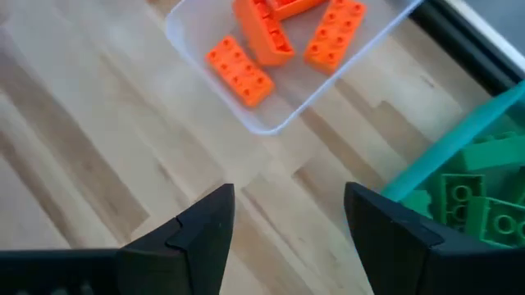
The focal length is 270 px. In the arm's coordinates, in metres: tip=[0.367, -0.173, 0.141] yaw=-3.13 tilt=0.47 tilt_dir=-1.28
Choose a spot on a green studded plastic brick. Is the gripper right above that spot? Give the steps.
Green studded plastic brick: pixel (493, 151)
Where the gripper would land: (300, 182)
Error right in the image ≈ 0.152 m
Error up in the image ≈ 0.026 m
Image right, in the arm's axes = (cos(yaw), sin(yaw)) = (cos(-3.13), sin(-3.13)) = (-1.000, -0.012)
Image up, in the arm's axes = (-sin(yaw), cos(yaw)) = (0.012, -1.000)
Move = error right * image right + error up * image up = 0.152 * (-1.000, -0.012) + 0.026 * (0.012, -1.000) = (-0.152, -0.028) m
New position = tip + move = (0.367, -0.173) + (-0.152, -0.028) = (0.215, -0.201) m
Distance to move = sqrt((-0.152)^2 + (-0.028)^2) = 0.155 m
Lined up (within 0.02 m)? 0.155 >= 0.02, so no
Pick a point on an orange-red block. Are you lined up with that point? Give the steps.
Orange-red block: pixel (248, 81)
Where the gripper would land: (300, 182)
Error right in the image ≈ -0.045 m
Error up in the image ≈ 0.092 m
Image right, in the arm's axes = (cos(yaw), sin(yaw)) = (cos(-3.13), sin(-3.13)) = (-1.000, -0.012)
Image up, in the arm's axes = (-sin(yaw), cos(yaw)) = (0.012, -1.000)
Move = error right * image right + error up * image up = -0.045 * (-1.000, -0.012) + 0.092 * (0.012, -1.000) = (0.046, -0.091) m
New position = tip + move = (0.367, -0.173) + (0.046, -0.091) = (0.413, -0.264) m
Distance to move = sqrt(0.046^2 + (-0.091)^2) = 0.102 m
Lined up (within 0.02 m)? 0.102 >= 0.02, so no
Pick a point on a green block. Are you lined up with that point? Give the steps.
Green block: pixel (496, 216)
Where the gripper would land: (300, 182)
Error right in the image ≈ 0.144 m
Error up in the image ≈ -0.023 m
Image right, in the arm's axes = (cos(yaw), sin(yaw)) = (cos(-3.13), sin(-3.13)) = (-1.000, -0.012)
Image up, in the arm's axes = (-sin(yaw), cos(yaw)) = (0.012, -1.000)
Move = error right * image right + error up * image up = 0.144 * (-1.000, -0.012) + (-0.023) * (0.012, -1.000) = (-0.144, 0.021) m
New position = tip + move = (0.367, -0.173) + (-0.144, 0.021) = (0.223, -0.152) m
Distance to move = sqrt((-0.144)^2 + 0.021^2) = 0.146 m
Lined up (within 0.02 m)? 0.146 >= 0.02, so no
